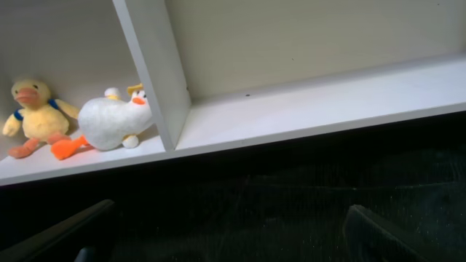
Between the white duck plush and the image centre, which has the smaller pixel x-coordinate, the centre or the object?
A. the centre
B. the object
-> B.
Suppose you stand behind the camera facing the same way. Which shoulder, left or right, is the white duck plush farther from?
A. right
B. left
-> A.
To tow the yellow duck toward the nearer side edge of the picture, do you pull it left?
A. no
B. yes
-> B.
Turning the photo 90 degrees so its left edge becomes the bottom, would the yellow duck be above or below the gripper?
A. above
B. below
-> B.
